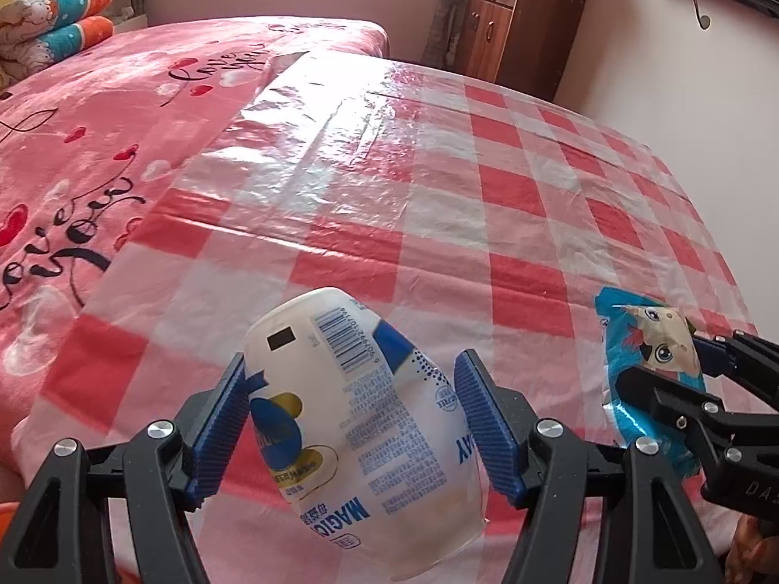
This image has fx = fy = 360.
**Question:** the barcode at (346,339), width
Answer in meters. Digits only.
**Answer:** 0.010

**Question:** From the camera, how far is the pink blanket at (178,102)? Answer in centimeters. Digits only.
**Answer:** 56.0

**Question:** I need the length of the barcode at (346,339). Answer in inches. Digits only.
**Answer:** 0.7

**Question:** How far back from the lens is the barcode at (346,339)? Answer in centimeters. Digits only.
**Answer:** 9.7

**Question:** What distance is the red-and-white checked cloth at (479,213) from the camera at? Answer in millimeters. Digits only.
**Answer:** 247

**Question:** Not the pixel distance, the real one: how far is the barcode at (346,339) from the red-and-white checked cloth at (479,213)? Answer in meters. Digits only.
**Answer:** 0.186

